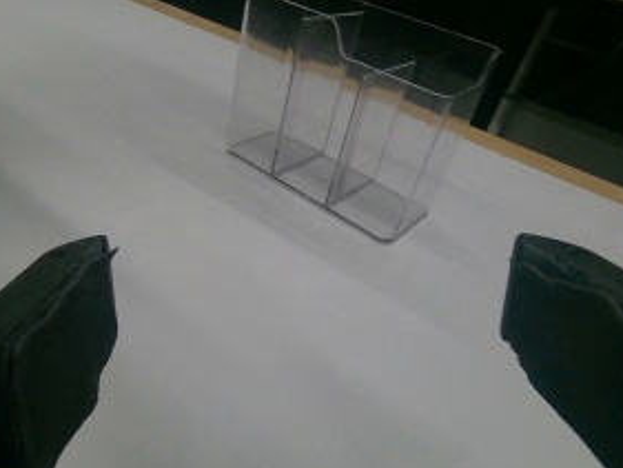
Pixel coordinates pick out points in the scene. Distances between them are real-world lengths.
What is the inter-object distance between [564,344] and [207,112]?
1.057 ft

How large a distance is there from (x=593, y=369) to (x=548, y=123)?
68.57 inches

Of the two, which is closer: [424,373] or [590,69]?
[424,373]

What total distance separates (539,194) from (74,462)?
350 mm

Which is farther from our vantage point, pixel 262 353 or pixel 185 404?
pixel 262 353

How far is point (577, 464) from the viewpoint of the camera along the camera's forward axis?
18.8cm

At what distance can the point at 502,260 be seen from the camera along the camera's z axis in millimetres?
289

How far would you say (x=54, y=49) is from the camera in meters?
0.39

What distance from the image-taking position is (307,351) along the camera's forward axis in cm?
19.9

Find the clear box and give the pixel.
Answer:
(358, 105)

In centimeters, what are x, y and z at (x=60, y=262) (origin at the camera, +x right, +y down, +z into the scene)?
(-4.2, 0.5, 7.8)

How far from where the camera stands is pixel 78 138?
0.29 metres

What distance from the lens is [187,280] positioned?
0.21m

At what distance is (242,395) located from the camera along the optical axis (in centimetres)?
17.5

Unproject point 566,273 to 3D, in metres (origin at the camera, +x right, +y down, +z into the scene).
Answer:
(0.041, 0.006, 0.082)

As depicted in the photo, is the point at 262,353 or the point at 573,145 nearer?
the point at 262,353

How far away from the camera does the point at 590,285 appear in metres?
0.08

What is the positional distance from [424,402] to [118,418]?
4.51 inches
